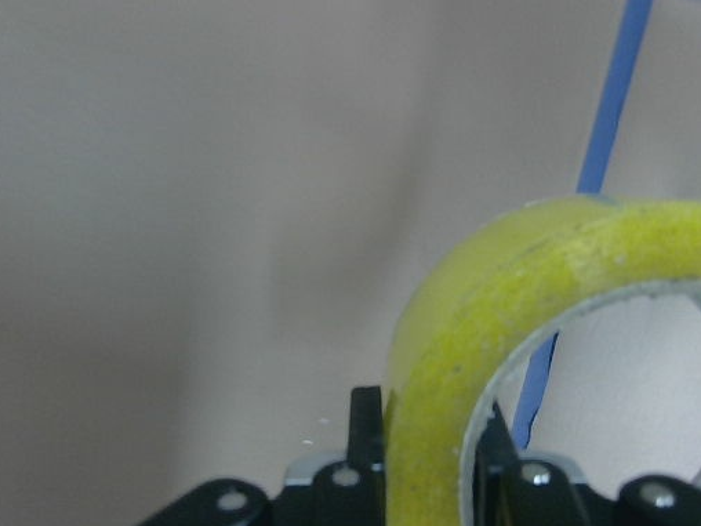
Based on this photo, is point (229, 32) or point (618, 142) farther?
point (618, 142)

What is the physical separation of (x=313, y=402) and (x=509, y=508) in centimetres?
16.1

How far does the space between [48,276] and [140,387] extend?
0.173 ft

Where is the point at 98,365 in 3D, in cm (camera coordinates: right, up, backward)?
(-9.5, -3.9, -24.4)

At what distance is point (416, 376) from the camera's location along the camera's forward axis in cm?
12.7

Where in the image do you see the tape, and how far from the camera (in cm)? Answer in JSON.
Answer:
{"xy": [585, 345], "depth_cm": 26.6}

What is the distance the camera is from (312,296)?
0.819ft

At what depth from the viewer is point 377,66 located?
0.785 feet

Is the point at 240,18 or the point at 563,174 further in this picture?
the point at 563,174

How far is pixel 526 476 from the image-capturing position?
109mm

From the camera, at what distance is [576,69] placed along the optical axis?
25.3cm

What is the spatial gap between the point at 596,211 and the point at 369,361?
0.142 metres

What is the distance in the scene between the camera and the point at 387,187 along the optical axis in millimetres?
247

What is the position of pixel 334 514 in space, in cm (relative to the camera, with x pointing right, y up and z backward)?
(-0.3, -4.0, -10.1)

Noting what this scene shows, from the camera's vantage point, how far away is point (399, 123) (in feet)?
0.800

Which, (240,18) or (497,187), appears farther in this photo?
(497,187)

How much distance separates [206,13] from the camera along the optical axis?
228 mm

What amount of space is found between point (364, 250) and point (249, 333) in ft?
0.182
